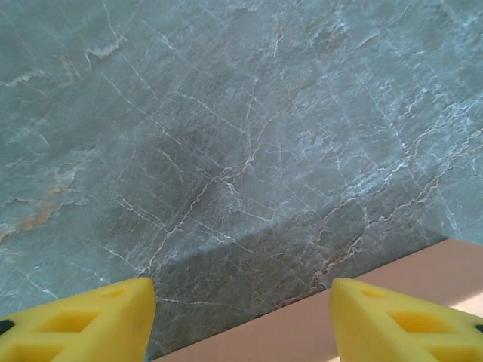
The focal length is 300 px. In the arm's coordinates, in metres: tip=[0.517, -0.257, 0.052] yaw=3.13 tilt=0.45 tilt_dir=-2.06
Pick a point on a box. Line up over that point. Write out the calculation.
Box: at (429, 273)
Where the gripper would land: (225, 260)
Offset right in the picture: about 0.080 m
Offset up in the picture: about -0.005 m
Picture right, in the arm's axes = (cos(yaw), sin(yaw)) = (cos(3.13), sin(3.13)) = (-1.000, 0.012)
Picture up, in the arm's axes = (-sin(yaw), cos(yaw)) = (-0.012, -1.000)
Move = offset right * picture right + offset up * picture up = 0.080 * (-1.000, 0.012) + (-0.005) * (-0.012, -1.000) = (-0.080, 0.006) m
Target = tip + move = (0.517, -0.257) + (-0.080, 0.006) = (0.437, -0.251) m
Distance to move = sqrt((-0.080)^2 + 0.006^2) = 0.080 m
Lined up before the move (within 0.02 m)? 0.080 >= 0.02, so no
